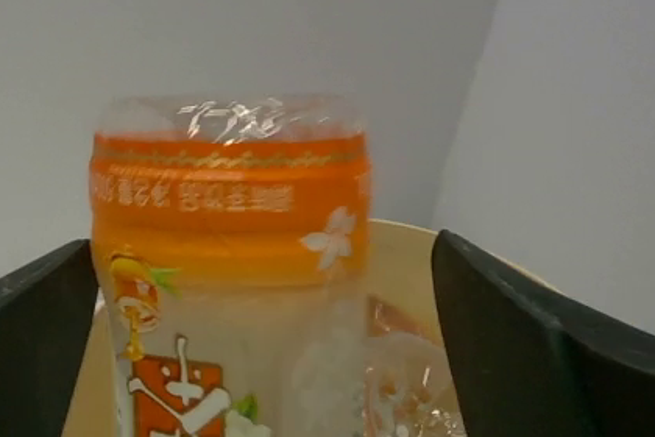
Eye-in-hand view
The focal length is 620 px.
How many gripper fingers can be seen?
There are two gripper fingers in view.

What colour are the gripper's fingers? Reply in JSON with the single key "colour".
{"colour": "black"}

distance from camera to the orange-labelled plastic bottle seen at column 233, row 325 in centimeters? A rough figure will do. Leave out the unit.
12

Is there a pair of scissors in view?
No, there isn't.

